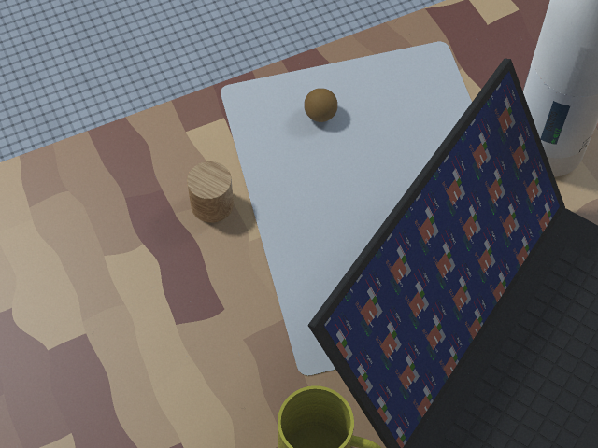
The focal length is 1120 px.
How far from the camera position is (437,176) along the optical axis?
1061 mm

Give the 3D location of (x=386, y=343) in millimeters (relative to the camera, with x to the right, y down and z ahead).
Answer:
(82, 113, 1050)

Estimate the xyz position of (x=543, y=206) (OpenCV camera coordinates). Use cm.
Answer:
(26.6, -1.9, 121.5)

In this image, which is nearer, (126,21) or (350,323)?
(350,323)

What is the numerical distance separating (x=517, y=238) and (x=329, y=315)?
0.979ft

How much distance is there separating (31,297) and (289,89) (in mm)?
393

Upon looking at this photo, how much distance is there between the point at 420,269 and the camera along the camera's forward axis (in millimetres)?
1068

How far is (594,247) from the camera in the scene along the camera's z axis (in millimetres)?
1225

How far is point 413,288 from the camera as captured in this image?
106.6 cm

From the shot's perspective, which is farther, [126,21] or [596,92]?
[126,21]

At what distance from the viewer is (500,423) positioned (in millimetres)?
1124

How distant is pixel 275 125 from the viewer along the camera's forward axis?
1317 mm

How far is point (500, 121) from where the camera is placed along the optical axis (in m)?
1.12

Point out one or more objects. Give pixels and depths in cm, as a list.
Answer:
- cylinder (210, 191): 121.2 cm

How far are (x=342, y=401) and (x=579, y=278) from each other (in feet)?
1.09

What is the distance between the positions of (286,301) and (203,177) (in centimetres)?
16.3

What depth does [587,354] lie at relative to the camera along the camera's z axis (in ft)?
3.81

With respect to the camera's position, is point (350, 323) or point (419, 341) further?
point (419, 341)
